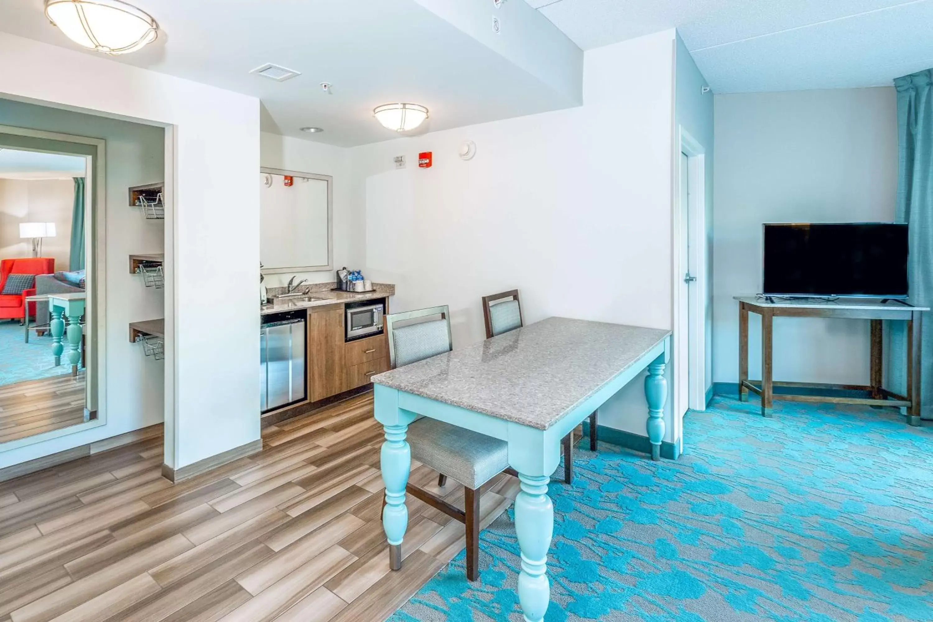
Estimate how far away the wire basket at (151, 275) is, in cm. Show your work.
Endpoints: (136, 273), (164, 273)
Physical size ≈ 17.9 cm
Apparent size = 164 − 136 = 28 px
Focal length ≈ 490 px
Depth = focal length × physical size ÷ apparent size = 490 × 17.9 ÷ 28 = 313.2 cm
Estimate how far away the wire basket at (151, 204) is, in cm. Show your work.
Endpoints: (136, 205), (164, 205)
Physical size ≈ 18.0 cm
Apparent size = 164 − 136 = 28 px
Depth = focal length × physical size ÷ apparent size = 490 × 18.0 ÷ 28 = 315.0 cm
